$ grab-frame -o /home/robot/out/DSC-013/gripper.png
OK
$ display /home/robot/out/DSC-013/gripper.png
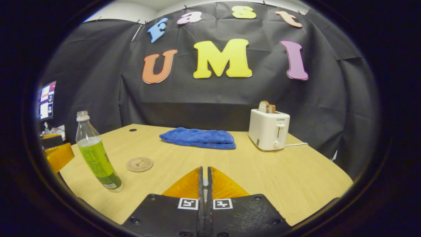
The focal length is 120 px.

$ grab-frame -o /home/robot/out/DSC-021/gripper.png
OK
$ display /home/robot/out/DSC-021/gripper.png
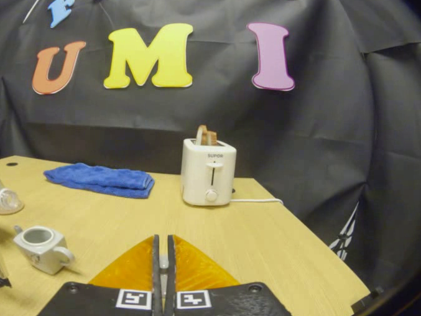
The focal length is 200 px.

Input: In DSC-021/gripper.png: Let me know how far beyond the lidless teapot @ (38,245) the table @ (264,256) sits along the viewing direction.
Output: 14.2 cm
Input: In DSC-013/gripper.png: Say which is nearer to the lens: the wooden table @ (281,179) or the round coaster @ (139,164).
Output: the wooden table
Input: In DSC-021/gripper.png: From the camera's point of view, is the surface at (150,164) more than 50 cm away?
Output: yes
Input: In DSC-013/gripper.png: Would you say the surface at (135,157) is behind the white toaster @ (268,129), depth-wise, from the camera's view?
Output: no
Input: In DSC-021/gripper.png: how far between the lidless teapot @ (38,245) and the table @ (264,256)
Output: 33.7 cm
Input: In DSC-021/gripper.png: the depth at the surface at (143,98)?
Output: 66.6 cm
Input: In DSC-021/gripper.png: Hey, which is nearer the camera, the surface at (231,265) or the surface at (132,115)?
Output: the surface at (231,265)
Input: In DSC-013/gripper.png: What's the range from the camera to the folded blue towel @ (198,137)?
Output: 53.4 cm
